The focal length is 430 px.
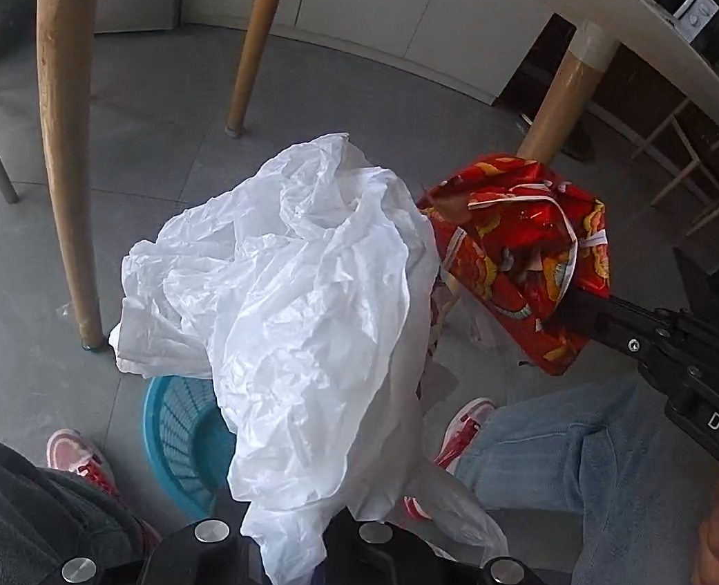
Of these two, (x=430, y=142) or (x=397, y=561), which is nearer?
(x=397, y=561)

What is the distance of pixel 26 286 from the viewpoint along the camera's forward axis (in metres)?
0.619

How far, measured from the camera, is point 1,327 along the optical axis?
565mm

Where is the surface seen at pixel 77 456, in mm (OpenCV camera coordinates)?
(-390, 222, 468)

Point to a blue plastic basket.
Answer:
[181, 431]

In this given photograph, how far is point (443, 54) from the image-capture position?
1.329 meters

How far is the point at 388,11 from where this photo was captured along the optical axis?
122.4 centimetres

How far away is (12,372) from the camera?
0.539 meters

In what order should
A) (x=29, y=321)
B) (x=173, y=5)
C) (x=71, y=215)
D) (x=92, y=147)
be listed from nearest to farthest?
1. (x=71, y=215)
2. (x=29, y=321)
3. (x=92, y=147)
4. (x=173, y=5)

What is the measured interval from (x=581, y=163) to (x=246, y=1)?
52.69 inches

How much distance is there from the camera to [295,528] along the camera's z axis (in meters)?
0.072

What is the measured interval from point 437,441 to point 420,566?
708 millimetres

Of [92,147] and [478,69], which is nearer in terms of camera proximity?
[92,147]

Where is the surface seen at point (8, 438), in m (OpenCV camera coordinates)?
(-0.559, 0.221, 0.486)

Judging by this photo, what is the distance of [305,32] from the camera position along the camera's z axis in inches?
52.16

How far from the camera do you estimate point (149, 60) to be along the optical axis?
3.488 ft

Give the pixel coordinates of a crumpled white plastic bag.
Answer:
(304, 321)

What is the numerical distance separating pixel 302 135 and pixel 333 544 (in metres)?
1.093

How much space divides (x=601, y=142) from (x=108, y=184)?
1.955 m
